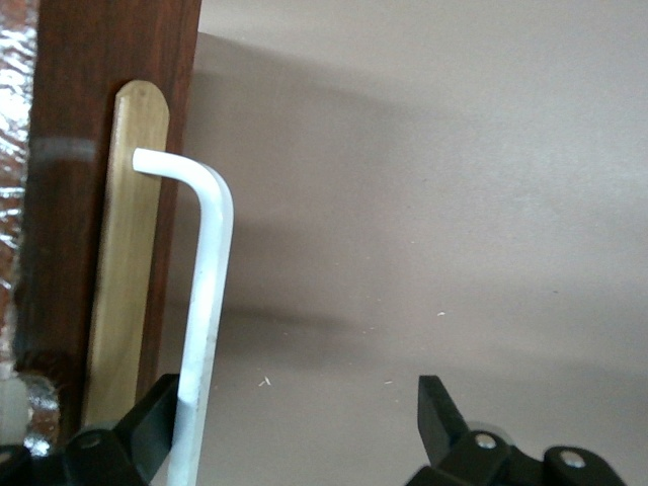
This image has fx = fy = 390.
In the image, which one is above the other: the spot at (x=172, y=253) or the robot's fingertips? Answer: the spot at (x=172, y=253)
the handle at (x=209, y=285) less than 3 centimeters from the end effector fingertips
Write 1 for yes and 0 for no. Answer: 0
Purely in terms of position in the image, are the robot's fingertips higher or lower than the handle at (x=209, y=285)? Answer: lower
